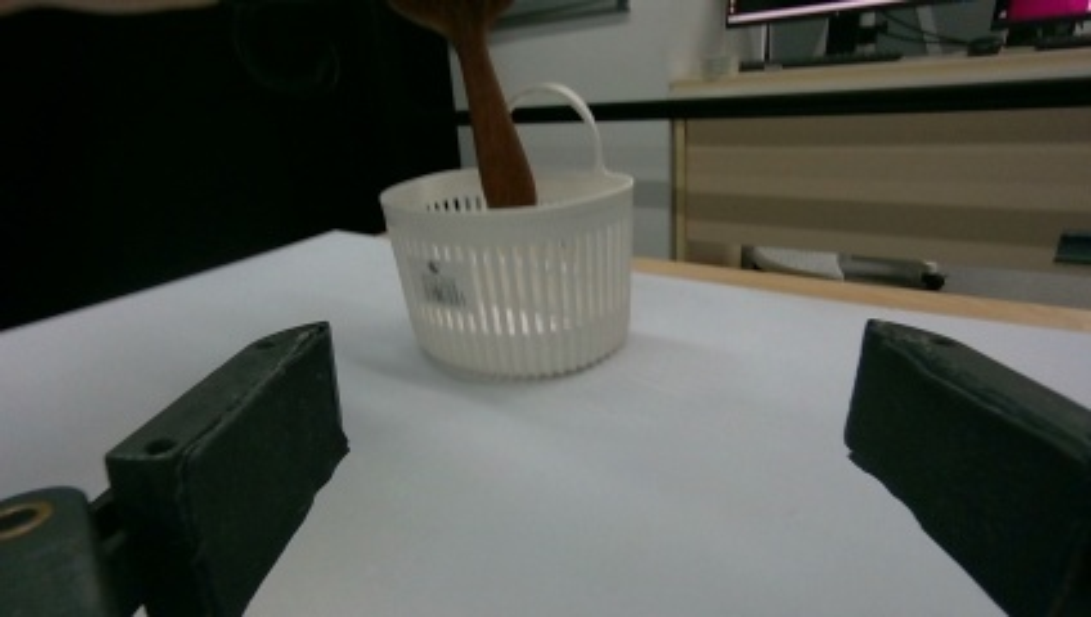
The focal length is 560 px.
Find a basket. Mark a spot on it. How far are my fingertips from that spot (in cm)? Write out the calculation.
Where the fingertips would meet: at (588, 340), depth ≈ 11.2 cm
Basket: at (513, 273), depth ≈ 29.3 cm
Ahead = object depth - fingertip depth = 29.3 - 11.2 = 18.1 cm
Right of the fingertips ≈ -2.5 cm
Down from the fingertips ≈ -2.4 cm
Straight-line distance = √(ahead² + right² + down²) = √(18.1² + (-2.5)² + (-2.4)²) = 18.4 cm
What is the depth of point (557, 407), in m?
0.30
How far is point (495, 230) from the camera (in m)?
0.28
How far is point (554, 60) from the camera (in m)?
1.50
